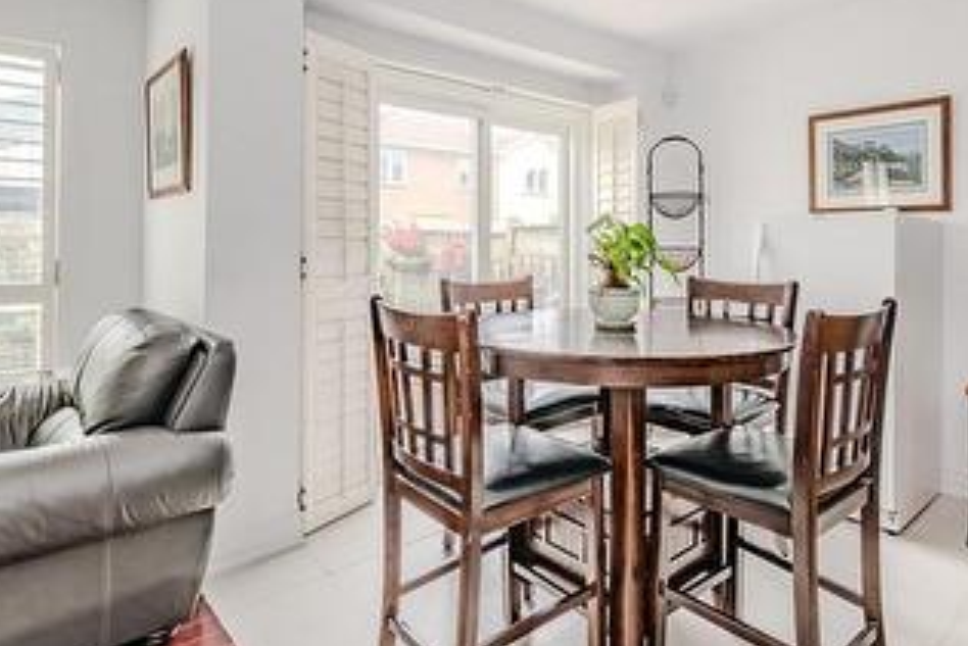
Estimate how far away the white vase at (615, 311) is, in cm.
193.5
